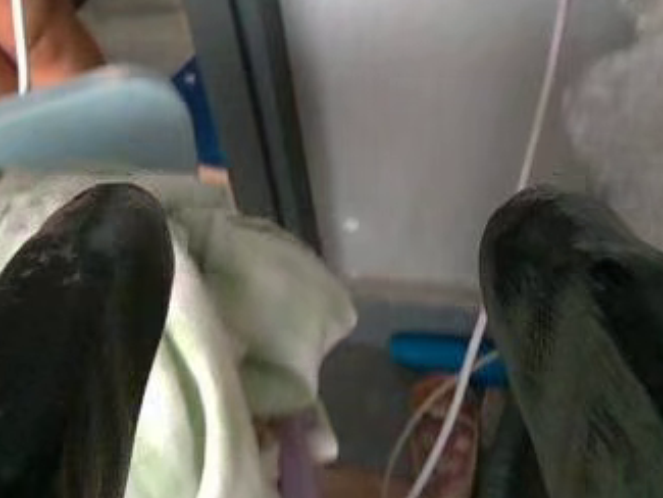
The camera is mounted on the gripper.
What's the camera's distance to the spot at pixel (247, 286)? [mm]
306
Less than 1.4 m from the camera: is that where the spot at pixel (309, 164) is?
Yes.
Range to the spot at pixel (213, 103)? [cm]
85.3
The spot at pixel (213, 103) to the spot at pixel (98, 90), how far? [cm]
41.3
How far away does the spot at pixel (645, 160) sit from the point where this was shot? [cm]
20.7
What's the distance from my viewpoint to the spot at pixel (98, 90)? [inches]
17.5
